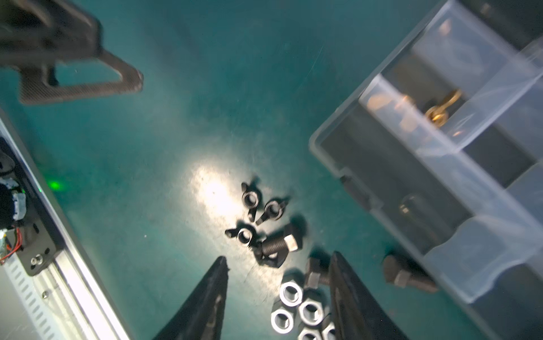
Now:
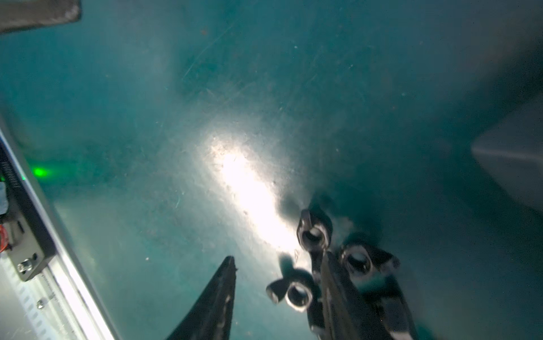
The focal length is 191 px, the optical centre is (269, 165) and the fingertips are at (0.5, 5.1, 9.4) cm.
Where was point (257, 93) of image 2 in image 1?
[218, 123]
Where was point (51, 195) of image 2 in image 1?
[66, 200]
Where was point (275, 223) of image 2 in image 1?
[230, 196]
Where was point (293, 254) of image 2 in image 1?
[241, 214]
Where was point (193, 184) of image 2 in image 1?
[180, 179]
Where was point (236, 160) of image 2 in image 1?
[207, 162]
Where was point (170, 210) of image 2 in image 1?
[164, 198]
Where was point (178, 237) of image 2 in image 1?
[169, 215]
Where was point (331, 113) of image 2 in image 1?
[256, 133]
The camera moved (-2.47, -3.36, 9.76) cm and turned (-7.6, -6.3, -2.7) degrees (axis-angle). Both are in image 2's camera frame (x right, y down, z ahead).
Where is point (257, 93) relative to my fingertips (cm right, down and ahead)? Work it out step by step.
In image 1: (218, 123)
Lens distortion: small
Without the rotation = (218, 123) rotated by (7.6, 6.3, 2.7) degrees = (241, 95)
Shift in x = 241 − 257 = -16 px
Pixels from centre = 241 − 269 = -28 px
Depth = (focal length × move right − pixels from centre × move ahead) ÷ shift = (191 × (-2.47) − (-28) × 9.76) ÷ (-16) = (-471.77 − (-273.28)) ÷ (-16) = -198.49 ÷ (-16) = 12.4 cm
Right of the camera ≈ -0.8 cm
Down from the camera ≈ -4.4 cm
Offset = (right, down, depth) − fingertips = (-0.8, -4.4, 12.4) − (0.5, 5.1, 9.4) = (-1.3, -9.5, 3.0) cm
Between the fingers? no
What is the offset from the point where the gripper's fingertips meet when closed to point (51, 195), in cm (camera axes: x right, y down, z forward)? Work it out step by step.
In image 1: (66, 200)
Lens distortion: small
Without the rotation = (66, 200) rotated by (7.6, 6.3, 2.7) degrees = (107, 164)
Shift in x = 107 − 51 = 56 px
Pixels from centre = 107 − 269 = -162 px
Depth = (focal length × move right − pixels from centre × move ahead) ÷ shift = (191 × (-2.47) − (-162) × 9.76) ÷ 56 = (-471.77 − (-1581.12)) ÷ 56 = 1109.35 ÷ 56 = 19.8 cm
Right of the camera ≈ -22.8 cm
Down from the camera ≈ 2.9 cm
Offset = (right, down, depth) − fingertips = (-22.8, 2.9, 19.8) − (0.5, 5.1, 9.4) = (-23.3, -2.2, 10.4) cm
Between the fingers? no
